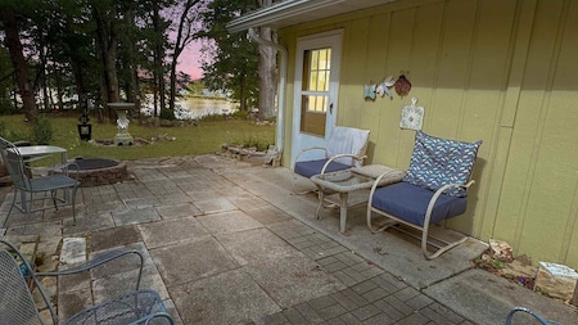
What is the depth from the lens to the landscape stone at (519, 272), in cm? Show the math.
Opposite edges: (502, 266), (534, 279)
Actual span parallel to the image plane ≈ 28.7 cm
Span in the image = √((534 - 502)² + (279 - 266)²) = 35 px
Focal length ≈ 320 px
Distance from the camera = focal length · actual span / span in the image = 320 · 28.7 / 35 = 262.4 cm
